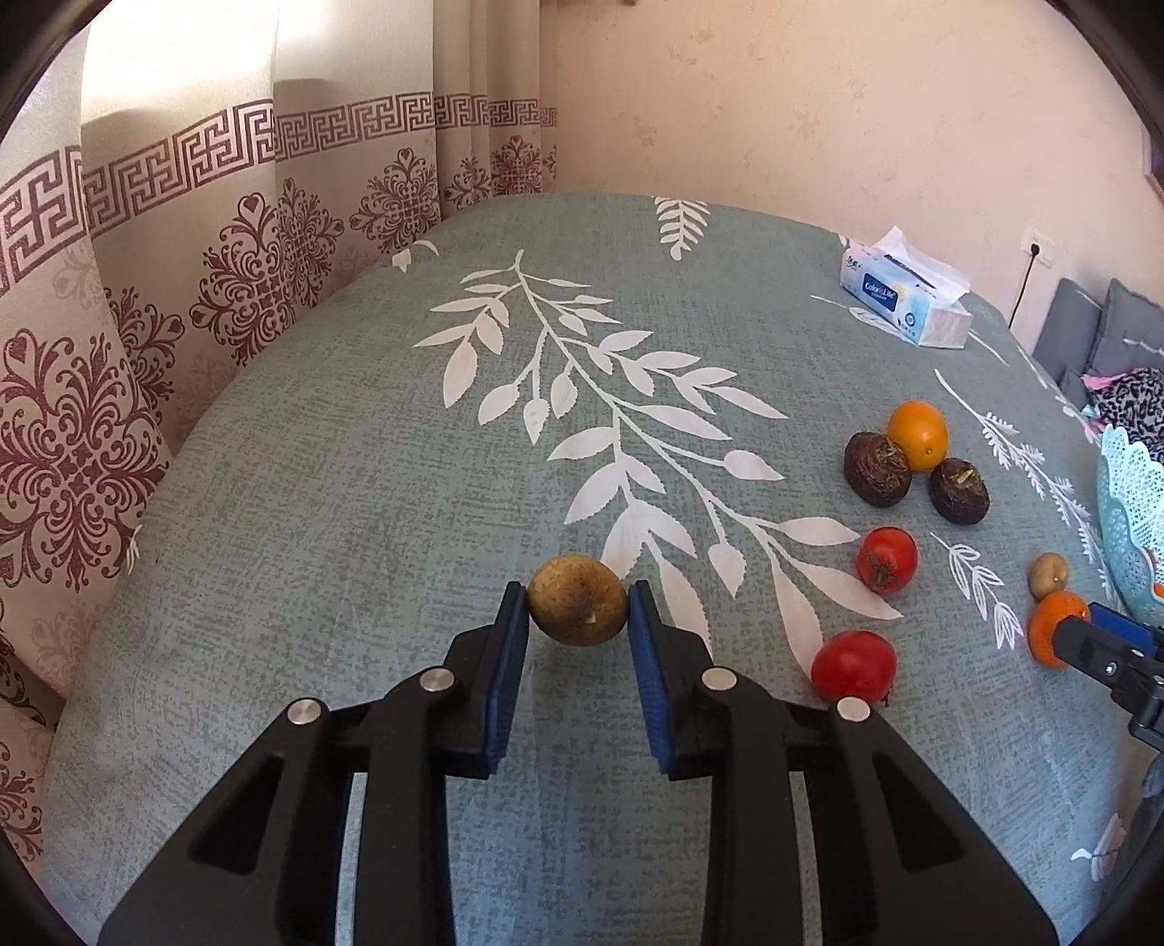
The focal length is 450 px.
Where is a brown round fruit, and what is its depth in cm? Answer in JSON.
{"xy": [575, 596], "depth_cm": 10.8}
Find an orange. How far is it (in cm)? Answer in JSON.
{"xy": [919, 431], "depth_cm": 17.7}
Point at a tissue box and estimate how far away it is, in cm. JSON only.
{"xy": [903, 297], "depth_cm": 29.6}
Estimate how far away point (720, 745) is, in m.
0.063
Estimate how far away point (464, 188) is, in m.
0.490
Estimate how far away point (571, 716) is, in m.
0.118
